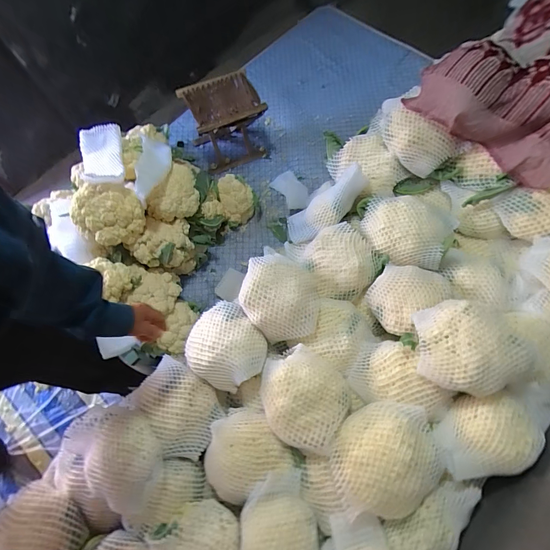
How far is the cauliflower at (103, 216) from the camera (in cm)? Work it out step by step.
Edge pixels: (69, 215), (145, 215)
Physical size: about 21.4 cm
Size in the image = 145 - 69 = 76 px
Focal length: about 320 px
Depth = focal length * physical size / size in the image = 320 * 21.4 / 76 = 90.1 cm
